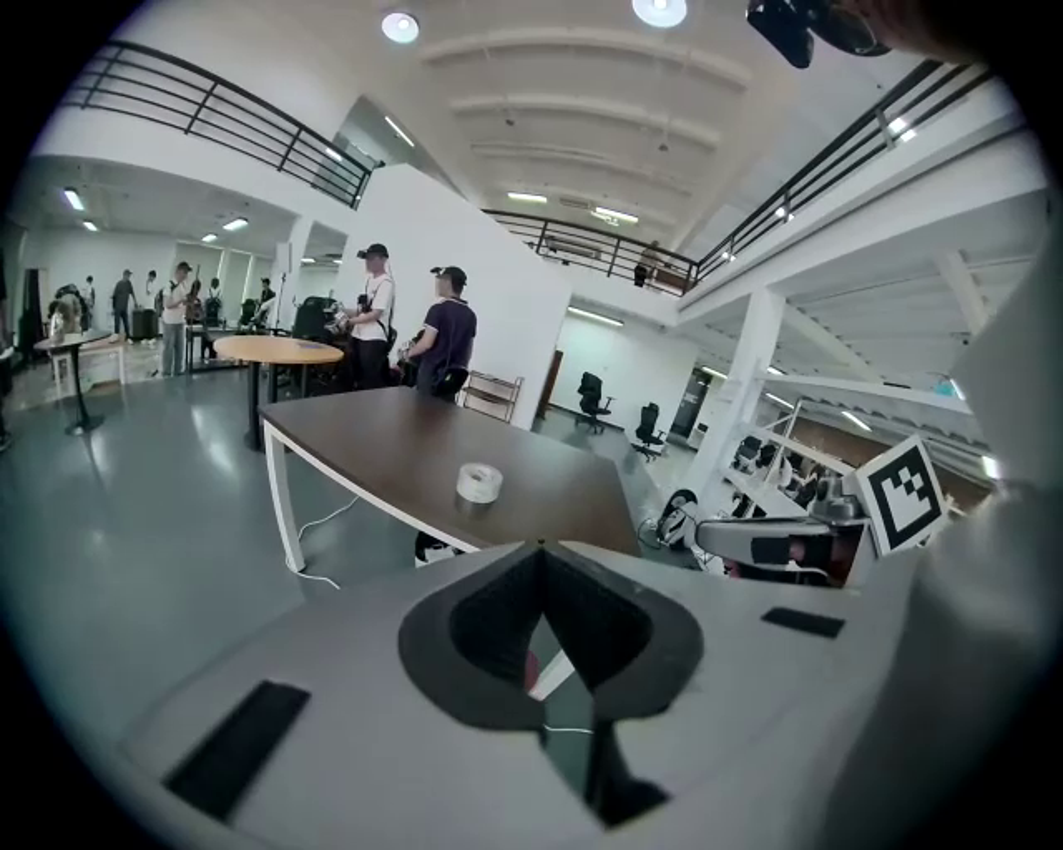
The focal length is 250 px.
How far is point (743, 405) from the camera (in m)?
1.900
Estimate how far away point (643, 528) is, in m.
2.167
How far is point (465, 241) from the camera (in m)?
2.946
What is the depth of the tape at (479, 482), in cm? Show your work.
True span ≈ 11.1 cm
Edge pixels: (457, 478), (500, 489)
Apparent span = sqrt((500 - 457)^2 + (489 - 478)^2) = 44 px
Depth = focal length * true span / apparent span = 250 * 11.1 / 44 = 63.1 cm
